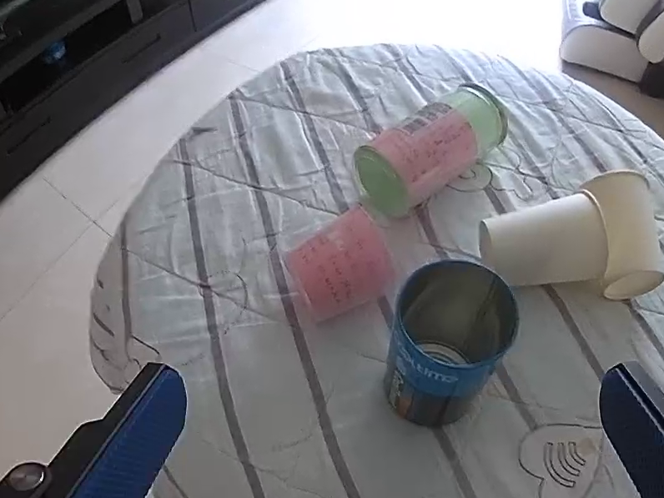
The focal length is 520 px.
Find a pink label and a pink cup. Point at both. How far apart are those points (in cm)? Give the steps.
Pink label: pixel (430, 152), depth: about 40.3 cm
Pink cup: pixel (339, 264), depth: about 34.0 cm
Difference across the image: about 10.6 cm
Depth difference = 40.3 - 34.0 = 6.3 cm
Total distance = sqrt(difference across the image^2 + depth difference^2) = sqrt(10.6^2 + 6.3^2) = 12.3 cm
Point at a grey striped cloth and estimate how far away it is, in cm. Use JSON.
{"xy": [318, 473], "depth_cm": 29.7}
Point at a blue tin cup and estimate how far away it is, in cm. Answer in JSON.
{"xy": [451, 344], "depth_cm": 30.9}
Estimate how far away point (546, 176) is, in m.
0.466
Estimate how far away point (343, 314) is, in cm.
37.2
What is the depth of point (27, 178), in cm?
136.8
